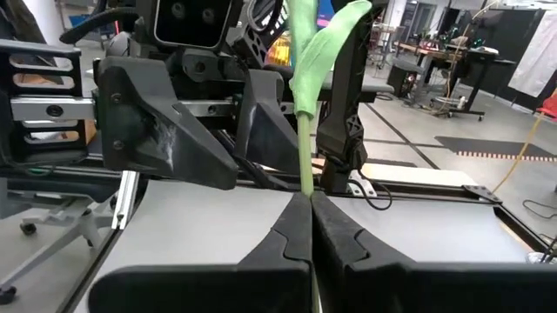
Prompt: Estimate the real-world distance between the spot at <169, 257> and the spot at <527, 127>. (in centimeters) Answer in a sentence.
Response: The 3D distance between the spot at <169, 257> and the spot at <527, 127> comes to 600.2 centimetres.

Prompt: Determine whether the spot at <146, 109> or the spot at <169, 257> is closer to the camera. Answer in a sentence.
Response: In the comparison between the spot at <146, 109> and the spot at <169, 257>, the closer to the camera is the spot at <146, 109>.

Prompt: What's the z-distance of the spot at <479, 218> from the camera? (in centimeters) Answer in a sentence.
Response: From where the picture was taken, the spot at <479, 218> is about 57.6 centimetres away.

